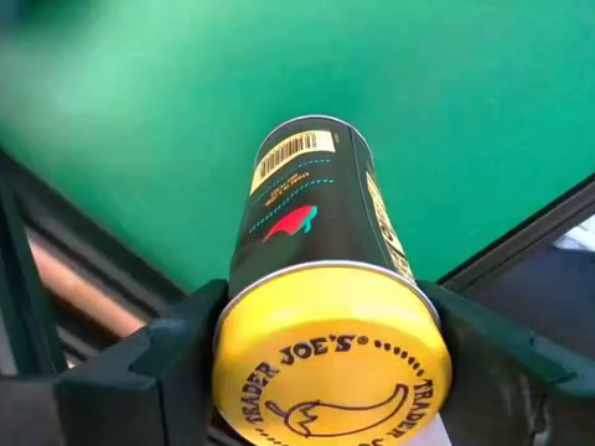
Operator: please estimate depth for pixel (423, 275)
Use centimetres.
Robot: Estimated at 24.2 centimetres.
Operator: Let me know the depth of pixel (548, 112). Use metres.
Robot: 0.202 metres, roughly.
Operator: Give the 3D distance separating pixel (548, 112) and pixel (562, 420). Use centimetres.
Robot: About 19.1 centimetres.
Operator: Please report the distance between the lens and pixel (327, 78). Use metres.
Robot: I'd say 0.186 metres.
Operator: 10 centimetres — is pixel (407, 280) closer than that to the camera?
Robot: Yes
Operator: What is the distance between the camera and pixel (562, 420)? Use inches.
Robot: That's 2.1 inches.
